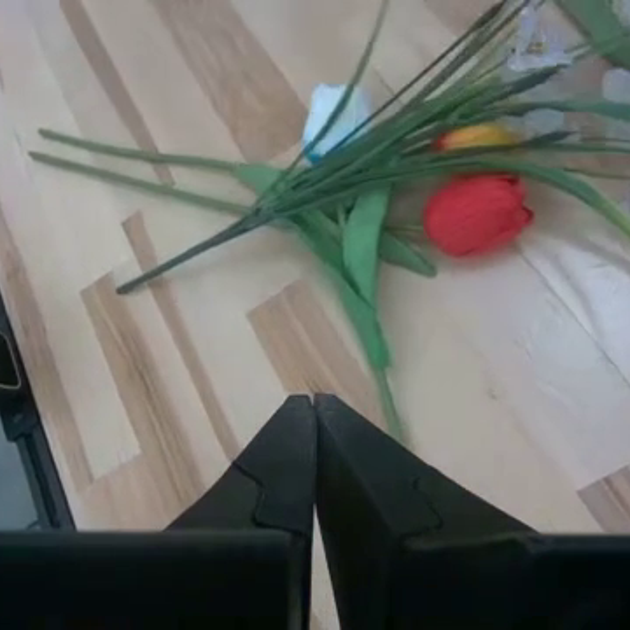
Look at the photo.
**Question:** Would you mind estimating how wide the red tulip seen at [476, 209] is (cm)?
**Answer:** 4.5 cm

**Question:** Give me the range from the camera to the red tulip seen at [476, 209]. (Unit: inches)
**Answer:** 10.0 in

